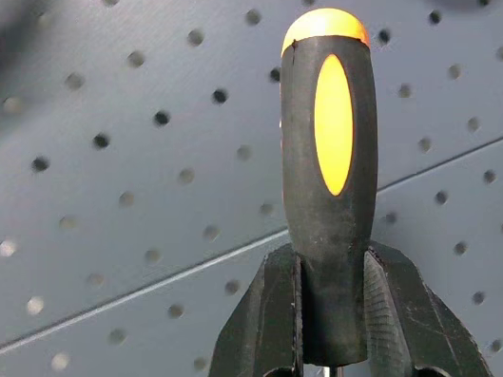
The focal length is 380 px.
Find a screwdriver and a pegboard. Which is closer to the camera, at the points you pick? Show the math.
Screwdriver: pixel (328, 181), depth ~ 8.4 cm
Pegboard: pixel (134, 181), depth ~ 14.4 cm
Compare the depths: 8.4 < 14.4
Answer: screwdriver
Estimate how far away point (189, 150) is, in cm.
14.6
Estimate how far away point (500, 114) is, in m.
0.165
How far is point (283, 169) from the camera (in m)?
0.091
